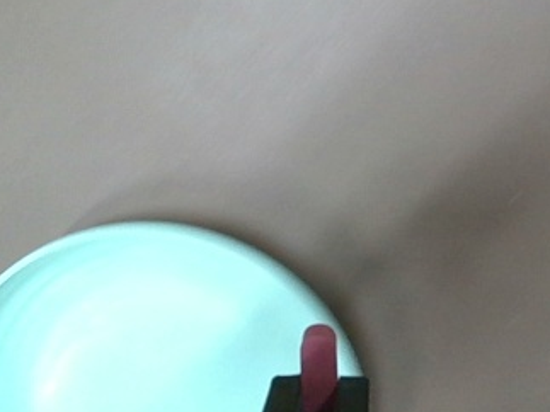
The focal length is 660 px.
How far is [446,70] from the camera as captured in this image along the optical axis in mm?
296

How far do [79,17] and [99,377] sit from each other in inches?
6.78

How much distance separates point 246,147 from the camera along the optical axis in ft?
1.030

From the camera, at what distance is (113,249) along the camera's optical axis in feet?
1.042

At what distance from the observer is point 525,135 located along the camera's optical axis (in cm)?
29.7

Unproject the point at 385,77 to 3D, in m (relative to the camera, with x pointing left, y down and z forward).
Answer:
(-0.051, -0.060, 0.300)

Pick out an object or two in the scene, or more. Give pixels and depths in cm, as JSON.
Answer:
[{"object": "plate", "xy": [116, 363], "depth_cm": 33.7}]

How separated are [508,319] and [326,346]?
191 millimetres

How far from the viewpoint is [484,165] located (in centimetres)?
30.2

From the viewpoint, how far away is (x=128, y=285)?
0.328 m

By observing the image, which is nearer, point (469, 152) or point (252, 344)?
point (469, 152)

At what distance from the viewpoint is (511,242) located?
0.307 m

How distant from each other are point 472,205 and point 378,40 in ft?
0.294

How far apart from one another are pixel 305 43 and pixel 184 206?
0.096m

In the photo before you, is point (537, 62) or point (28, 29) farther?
point (28, 29)

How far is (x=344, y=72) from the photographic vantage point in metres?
0.302

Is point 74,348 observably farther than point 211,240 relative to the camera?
Yes

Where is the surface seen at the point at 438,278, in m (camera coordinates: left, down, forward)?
(-0.079, 0.035, 0.315)
